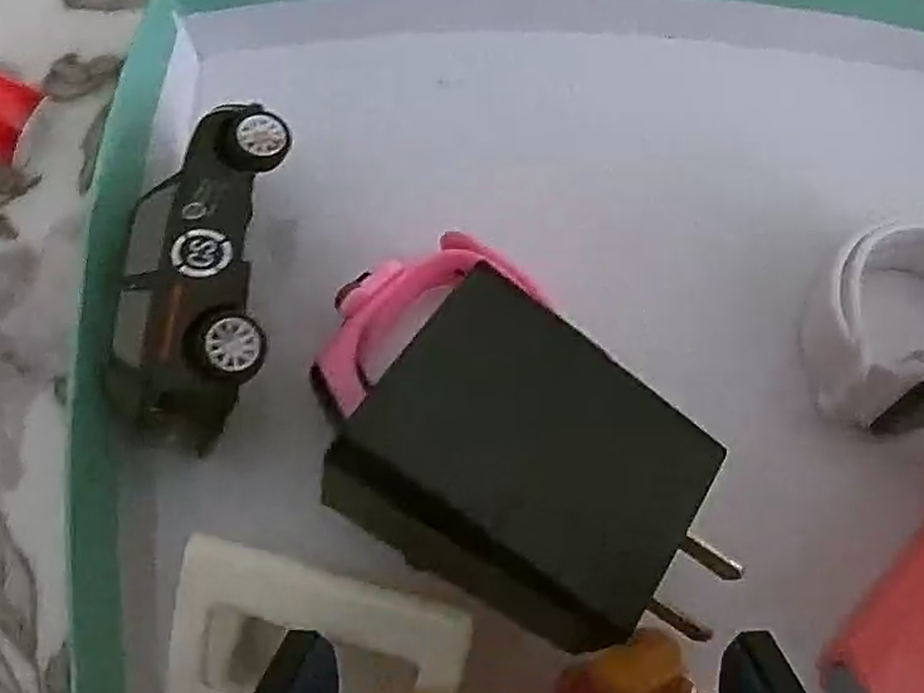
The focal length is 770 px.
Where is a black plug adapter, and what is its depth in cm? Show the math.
Position in the image: (522, 472)
Opposite edges: (386, 370), (666, 567)
Size in the image = sqrt((666 - 386)^2 + (567 - 370)^2) = 342 px
Real size: about 5.0 cm
Distance = focal length * real size / size in the image = 770 * 5.0 / 342 = 11.3 cm
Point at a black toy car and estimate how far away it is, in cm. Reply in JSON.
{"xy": [186, 341], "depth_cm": 12.6}
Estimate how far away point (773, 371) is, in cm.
17.0
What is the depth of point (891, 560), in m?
0.163
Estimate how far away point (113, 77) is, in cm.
17.5
